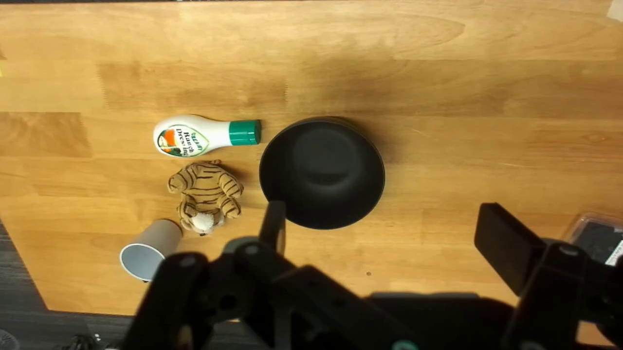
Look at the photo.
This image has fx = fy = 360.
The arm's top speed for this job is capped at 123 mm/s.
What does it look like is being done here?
A gripper is held over a wooden table with several objects on it, perhaps to pick one up.
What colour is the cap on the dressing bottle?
Dark green
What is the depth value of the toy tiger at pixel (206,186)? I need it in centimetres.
52.2 centimeters from the camera.
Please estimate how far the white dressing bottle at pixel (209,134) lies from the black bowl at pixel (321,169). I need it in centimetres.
My estimate is 17.1 centimeters.
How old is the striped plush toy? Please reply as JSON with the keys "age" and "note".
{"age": null, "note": "The photo can't show how old the toy is."}
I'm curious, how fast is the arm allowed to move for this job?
The arm may move at up to 123 mm/s.
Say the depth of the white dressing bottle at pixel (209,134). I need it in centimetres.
I'd estimate 49.6 centimeters.
